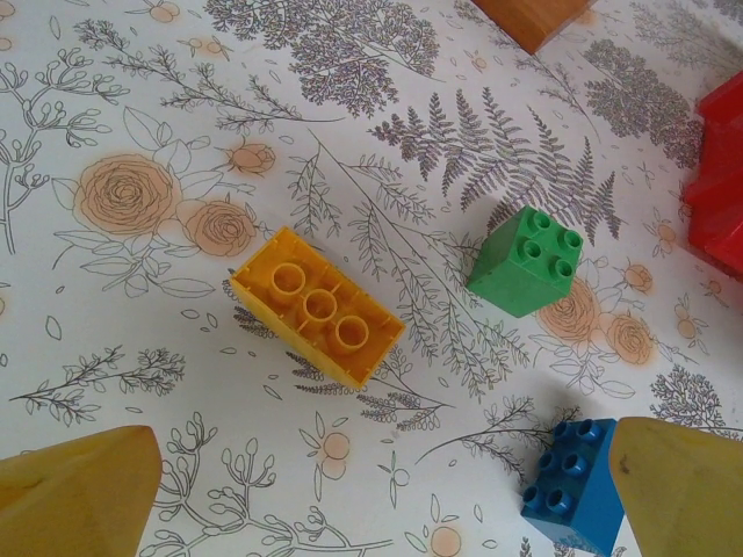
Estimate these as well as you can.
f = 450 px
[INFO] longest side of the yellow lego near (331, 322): 0.063 meters
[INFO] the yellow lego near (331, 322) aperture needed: 0.034 meters
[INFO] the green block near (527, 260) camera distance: 0.187 meters
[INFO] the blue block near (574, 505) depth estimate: 0.168 meters
